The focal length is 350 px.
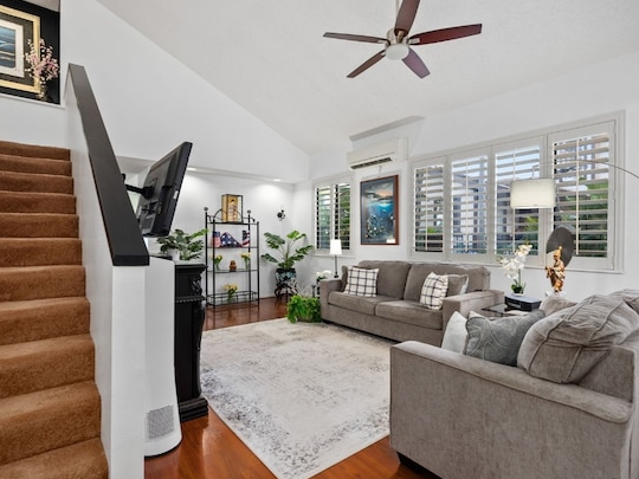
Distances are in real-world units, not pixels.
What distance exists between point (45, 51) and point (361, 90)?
15.3 feet

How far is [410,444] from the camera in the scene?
6.02 ft

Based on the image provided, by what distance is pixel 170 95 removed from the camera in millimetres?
5611

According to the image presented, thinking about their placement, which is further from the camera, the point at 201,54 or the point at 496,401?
the point at 201,54

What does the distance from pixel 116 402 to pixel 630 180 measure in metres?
4.42

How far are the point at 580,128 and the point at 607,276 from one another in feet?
5.07

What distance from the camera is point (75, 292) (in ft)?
6.94

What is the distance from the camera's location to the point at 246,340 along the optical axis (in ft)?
13.9

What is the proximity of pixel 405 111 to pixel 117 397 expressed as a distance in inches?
194

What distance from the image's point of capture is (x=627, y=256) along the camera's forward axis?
11.1 feet

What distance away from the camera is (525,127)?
4087 millimetres

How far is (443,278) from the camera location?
160 inches

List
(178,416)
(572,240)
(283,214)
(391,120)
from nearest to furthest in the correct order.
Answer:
(178,416), (572,240), (391,120), (283,214)

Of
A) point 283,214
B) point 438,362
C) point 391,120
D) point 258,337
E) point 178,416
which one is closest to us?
point 438,362

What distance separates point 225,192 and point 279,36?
10.8 ft

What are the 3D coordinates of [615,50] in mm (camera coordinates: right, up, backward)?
(2808, 1798, -3348)

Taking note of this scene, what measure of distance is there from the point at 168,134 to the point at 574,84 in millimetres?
5462

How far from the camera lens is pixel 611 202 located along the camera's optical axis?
3467 mm

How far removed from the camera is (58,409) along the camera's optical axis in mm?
1501

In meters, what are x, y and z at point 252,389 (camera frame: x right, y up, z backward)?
(-0.56, -1.25, -2.87)

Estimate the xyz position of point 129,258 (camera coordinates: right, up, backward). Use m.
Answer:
(-0.71, -0.07, -1.28)

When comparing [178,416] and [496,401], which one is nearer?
[496,401]

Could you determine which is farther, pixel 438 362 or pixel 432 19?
pixel 432 19
